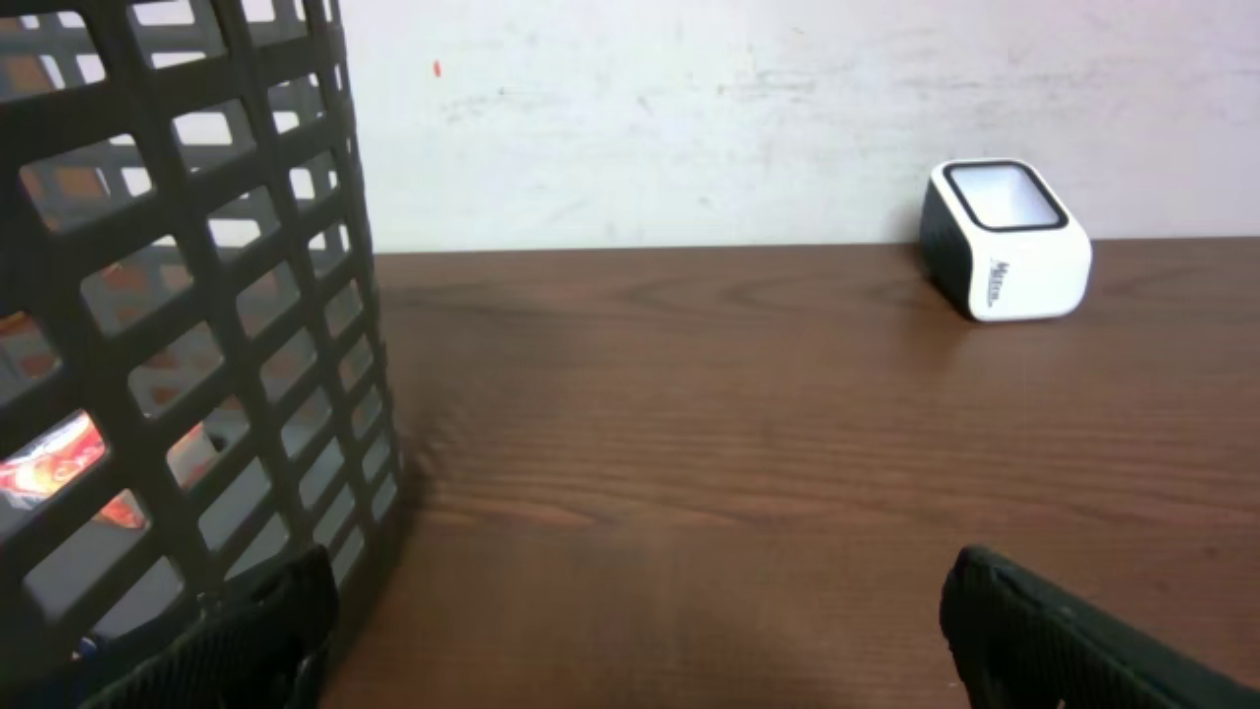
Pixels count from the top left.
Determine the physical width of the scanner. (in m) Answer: Just about 0.124 metres.
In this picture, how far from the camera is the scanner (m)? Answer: Estimated at 0.448 metres.
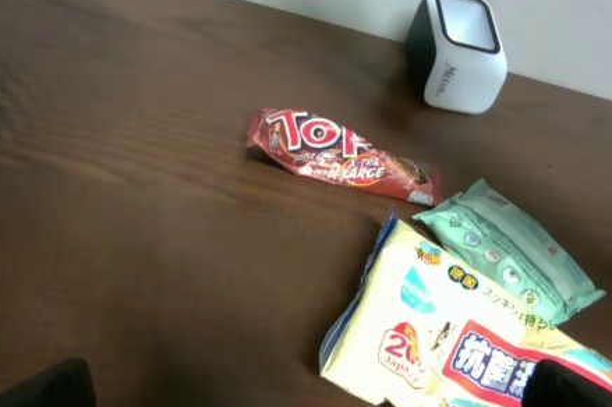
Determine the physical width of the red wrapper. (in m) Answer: Just about 0.039 metres.
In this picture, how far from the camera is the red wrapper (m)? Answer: Estimated at 0.335 metres.
